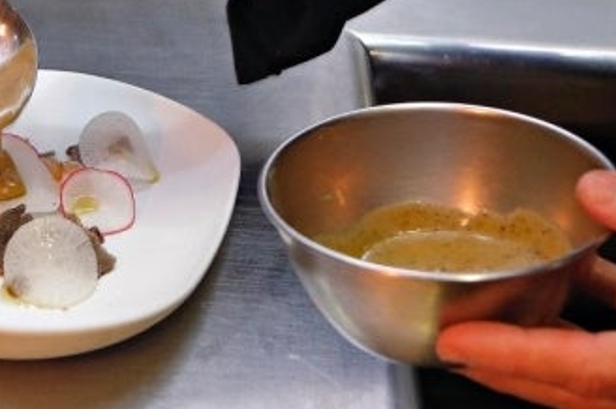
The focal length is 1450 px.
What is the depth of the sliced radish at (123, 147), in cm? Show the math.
Opposite edges: (77, 147), (150, 147)
Physical size ≈ 4.4 cm
Size in the image = 150 − 77 = 73 px
Distance = focal length × physical size ÷ size in the image = 1450 × 4.4 ÷ 73 = 87.4 cm
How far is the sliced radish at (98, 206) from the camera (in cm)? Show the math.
Opposite edges: (60, 201), (135, 201)
Physical size ≈ 4.4 cm
Size in the image = 135 − 60 = 75 px
Distance = focal length × physical size ÷ size in the image = 1450 × 4.4 ÷ 75 = 85.1 cm
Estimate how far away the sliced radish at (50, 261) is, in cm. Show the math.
Opposite edges: (2, 265), (99, 265)
Physical size ≈ 5.0 cm
Size in the image = 99 − 2 = 97 px
Distance = focal length × physical size ÷ size in the image = 1450 × 5.0 ÷ 97 = 74.7 cm
